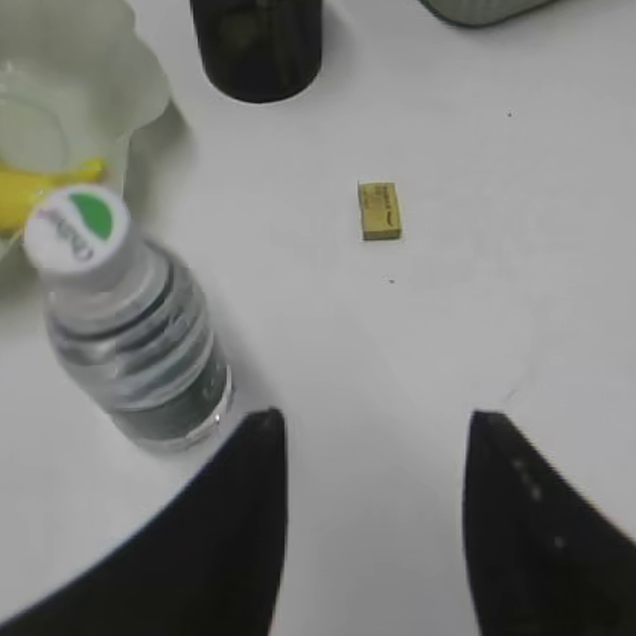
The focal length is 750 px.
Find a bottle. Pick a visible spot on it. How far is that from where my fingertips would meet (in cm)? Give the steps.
Where the fingertips would meet: at (376, 486), depth ≈ 12.0 cm
Bottle: at (127, 318), depth ≈ 25.0 cm
Forward = object depth − fingertip depth = 25.0 − 12.0 = 13.0 cm
Right of the fingertips ≈ -8.0 cm
Down from the fingertips ≈ -1.7 cm
Total distance = √(forward² + right² + down²) = √(13.0² + (-8.0)² + (-1.7)²) = 15.4 cm
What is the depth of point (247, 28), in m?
0.417
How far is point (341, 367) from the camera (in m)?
0.389
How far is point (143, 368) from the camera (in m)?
0.271
